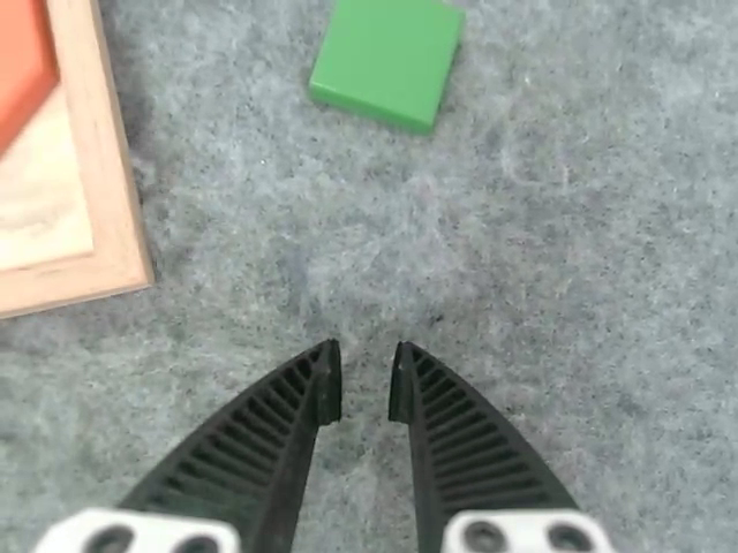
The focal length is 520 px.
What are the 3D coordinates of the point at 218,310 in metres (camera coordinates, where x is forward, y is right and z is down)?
(0.141, -0.044, 0.009)

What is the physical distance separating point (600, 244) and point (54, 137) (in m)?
0.156

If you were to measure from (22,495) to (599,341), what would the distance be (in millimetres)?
161

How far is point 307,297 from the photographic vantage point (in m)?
0.144

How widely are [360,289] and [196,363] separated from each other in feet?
0.157

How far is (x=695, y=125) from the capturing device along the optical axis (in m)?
0.169

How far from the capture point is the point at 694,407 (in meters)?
0.161

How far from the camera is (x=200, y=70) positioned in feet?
0.478

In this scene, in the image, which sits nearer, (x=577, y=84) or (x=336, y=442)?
(x=336, y=442)

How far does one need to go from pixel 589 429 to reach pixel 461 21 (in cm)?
12.4

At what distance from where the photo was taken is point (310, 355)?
12.0cm

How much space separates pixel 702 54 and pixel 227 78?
154 millimetres

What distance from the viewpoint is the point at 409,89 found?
0.144m

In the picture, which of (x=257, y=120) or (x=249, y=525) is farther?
(x=257, y=120)

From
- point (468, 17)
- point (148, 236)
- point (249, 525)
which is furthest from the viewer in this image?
point (468, 17)

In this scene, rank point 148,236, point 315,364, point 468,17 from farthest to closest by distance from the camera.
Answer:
point 468,17
point 148,236
point 315,364

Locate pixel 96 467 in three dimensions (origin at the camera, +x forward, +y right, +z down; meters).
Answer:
(0.132, -0.072, 0.048)

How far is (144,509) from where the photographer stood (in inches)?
2.97

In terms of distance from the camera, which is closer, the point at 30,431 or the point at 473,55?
the point at 30,431

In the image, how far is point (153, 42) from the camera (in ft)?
0.473

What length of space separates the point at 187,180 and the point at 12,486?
8.9cm

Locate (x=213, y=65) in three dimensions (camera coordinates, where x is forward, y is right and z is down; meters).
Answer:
(0.146, -0.047, -0.060)

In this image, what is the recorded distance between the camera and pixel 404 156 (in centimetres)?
15.2
